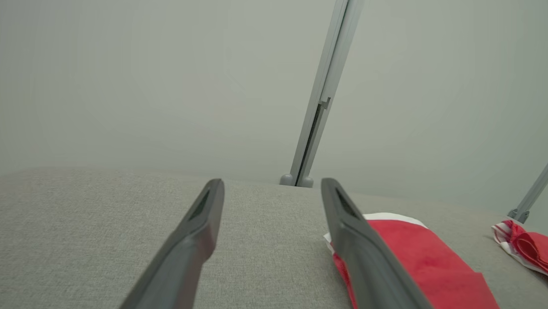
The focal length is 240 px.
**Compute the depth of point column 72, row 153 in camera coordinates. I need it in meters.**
0.676

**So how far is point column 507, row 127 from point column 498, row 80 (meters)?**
0.196

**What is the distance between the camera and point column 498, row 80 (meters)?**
0.770

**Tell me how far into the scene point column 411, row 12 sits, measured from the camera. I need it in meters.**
0.657

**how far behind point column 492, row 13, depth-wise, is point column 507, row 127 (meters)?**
0.165

